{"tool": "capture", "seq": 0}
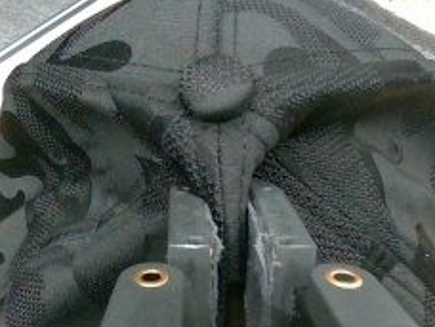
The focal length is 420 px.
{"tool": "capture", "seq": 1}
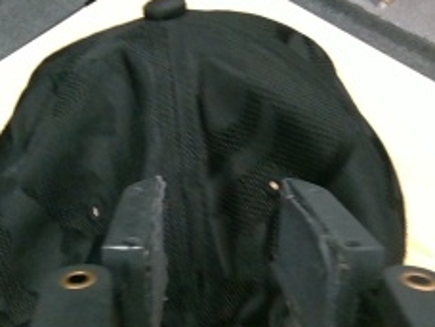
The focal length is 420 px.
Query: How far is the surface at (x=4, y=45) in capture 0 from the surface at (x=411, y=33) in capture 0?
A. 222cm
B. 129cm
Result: B
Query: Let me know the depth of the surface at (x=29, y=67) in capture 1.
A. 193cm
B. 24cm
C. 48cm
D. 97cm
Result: C
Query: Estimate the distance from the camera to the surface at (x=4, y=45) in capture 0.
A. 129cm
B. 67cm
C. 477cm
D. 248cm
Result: A
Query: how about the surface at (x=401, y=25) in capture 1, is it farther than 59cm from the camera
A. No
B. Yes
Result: B
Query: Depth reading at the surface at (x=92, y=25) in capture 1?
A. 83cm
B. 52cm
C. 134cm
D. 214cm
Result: B
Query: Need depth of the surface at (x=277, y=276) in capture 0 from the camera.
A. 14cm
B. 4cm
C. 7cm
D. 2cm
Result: C
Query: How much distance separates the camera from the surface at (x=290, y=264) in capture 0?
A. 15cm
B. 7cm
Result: B
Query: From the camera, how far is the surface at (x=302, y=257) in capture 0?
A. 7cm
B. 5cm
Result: A
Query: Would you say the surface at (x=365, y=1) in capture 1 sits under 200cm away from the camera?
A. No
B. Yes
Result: B
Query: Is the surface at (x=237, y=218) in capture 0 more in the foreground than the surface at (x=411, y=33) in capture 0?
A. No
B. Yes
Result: B
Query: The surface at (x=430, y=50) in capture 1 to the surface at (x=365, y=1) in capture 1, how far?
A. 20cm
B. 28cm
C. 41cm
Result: B
